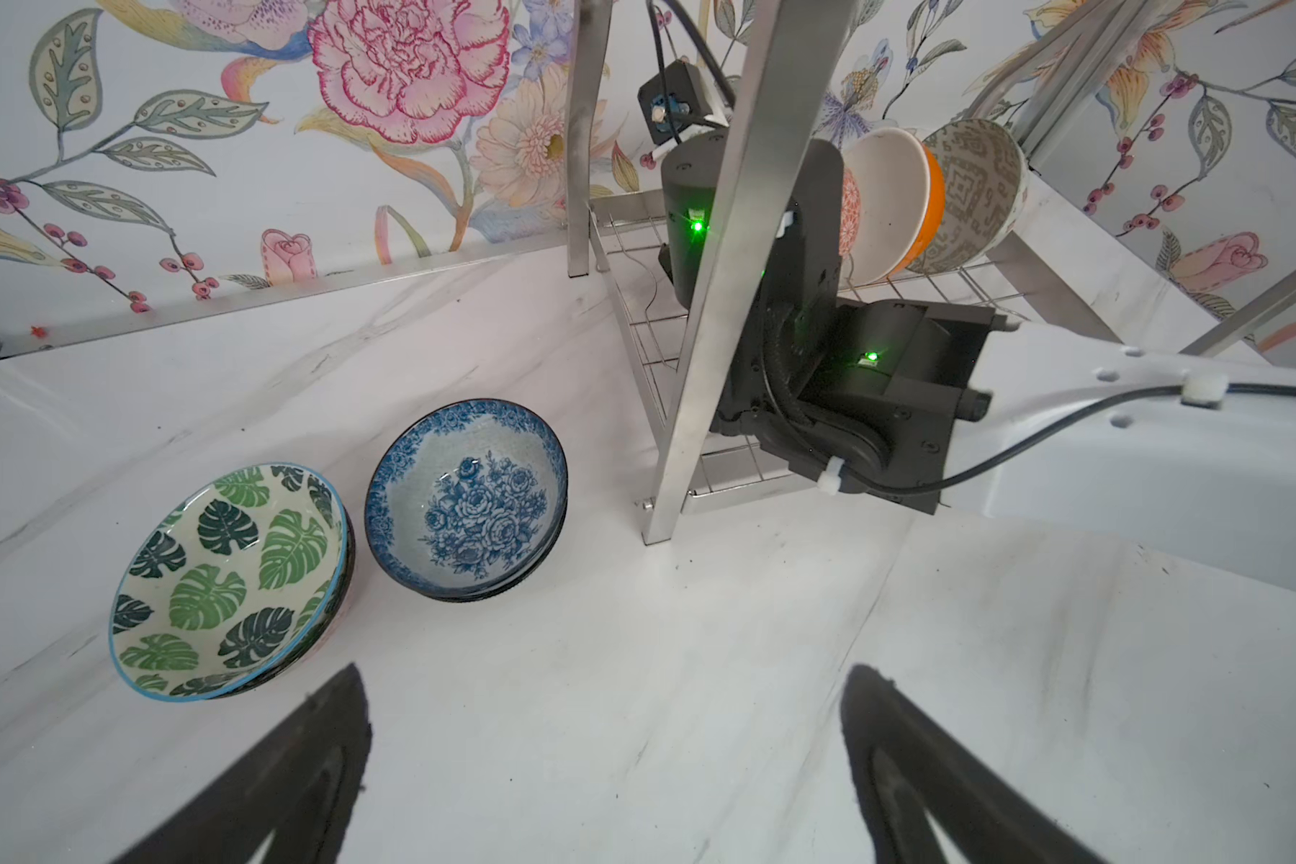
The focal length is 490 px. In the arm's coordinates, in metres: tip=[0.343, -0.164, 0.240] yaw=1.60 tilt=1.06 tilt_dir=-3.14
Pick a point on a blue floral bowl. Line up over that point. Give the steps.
Blue floral bowl: pixel (471, 478)
Where the gripper would land: (592, 742)
Offset right in the image ≈ -0.085 m
Offset up in the image ≈ 0.142 m
Image right, in the arm's axes = (cos(yaw), sin(yaw)) = (cos(1.60), sin(1.60)) = (-0.029, 1.000)
Image up, in the arm's axes = (-sin(yaw), cos(yaw)) = (-1.000, -0.029)
Move = offset right × image right + offset up × image up = -0.085 × (-0.029, 1.000) + 0.142 × (-1.000, -0.029) = (-0.140, -0.089) m
Target = tip + move = (0.343, -0.164) + (-0.140, -0.089) = (0.203, -0.253) m
Length of the move = √((-0.140)² + (-0.089)²) = 0.166 m
Lined up already (within 0.02 m)? 0.166 ≥ 0.02, so no
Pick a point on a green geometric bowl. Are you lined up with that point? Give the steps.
Green geometric bowl: pixel (231, 589)
Where the gripper would land: (592, 742)
Offset right in the image ≈ -0.224 m
Offset up in the image ≈ 0.075 m
Image right, in the arm's axes = (cos(yaw), sin(yaw)) = (cos(1.60), sin(1.60)) = (-0.029, 1.000)
Image up, in the arm's axes = (-sin(yaw), cos(yaw)) = (-1.000, -0.029)
Move = offset right × image right + offset up × image up = -0.224 × (-0.029, 1.000) + 0.075 × (-1.000, -0.029) = (-0.069, -0.226) m
Target = tip + move = (0.343, -0.164) + (-0.069, -0.226) = (0.274, -0.390) m
Length of the move = √((-0.069)² + (-0.226)²) = 0.236 m
Lined up (within 0.02 m)? 0.236 ≥ 0.02, so no
